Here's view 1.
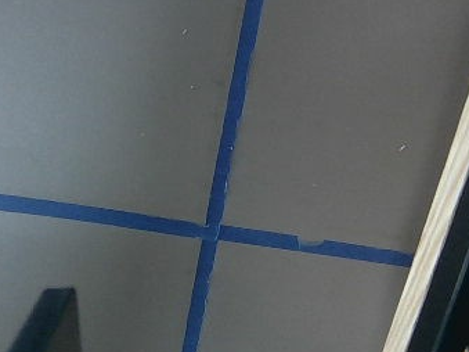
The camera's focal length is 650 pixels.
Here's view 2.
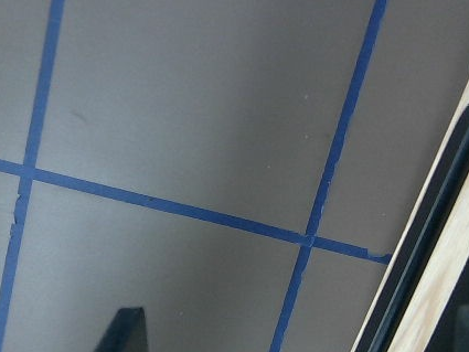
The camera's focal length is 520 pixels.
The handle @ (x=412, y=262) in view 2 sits 189 mm from the camera.
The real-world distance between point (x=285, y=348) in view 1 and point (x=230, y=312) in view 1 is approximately 44 mm.
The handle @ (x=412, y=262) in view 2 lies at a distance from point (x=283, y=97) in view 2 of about 248 mm.
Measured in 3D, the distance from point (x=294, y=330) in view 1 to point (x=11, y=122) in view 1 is 216 mm.
